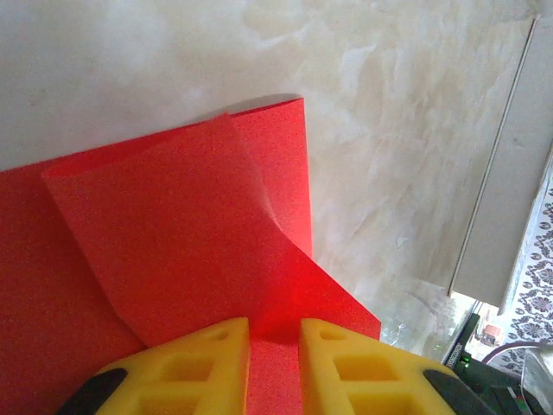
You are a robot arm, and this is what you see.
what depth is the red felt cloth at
3 inches or so.
